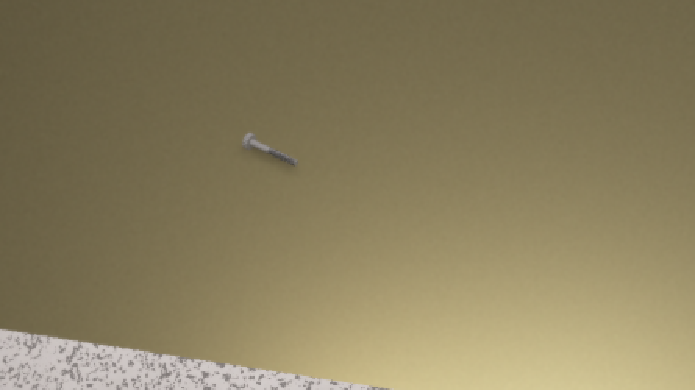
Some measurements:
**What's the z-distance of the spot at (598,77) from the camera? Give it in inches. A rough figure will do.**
10 in

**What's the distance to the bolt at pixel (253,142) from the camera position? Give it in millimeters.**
235 mm

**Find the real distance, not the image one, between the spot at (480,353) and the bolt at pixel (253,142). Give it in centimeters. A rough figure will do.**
12 cm

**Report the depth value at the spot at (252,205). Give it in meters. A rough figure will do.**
0.23 m

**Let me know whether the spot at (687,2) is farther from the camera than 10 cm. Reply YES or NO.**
YES

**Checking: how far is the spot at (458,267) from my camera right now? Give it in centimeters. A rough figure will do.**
21 cm

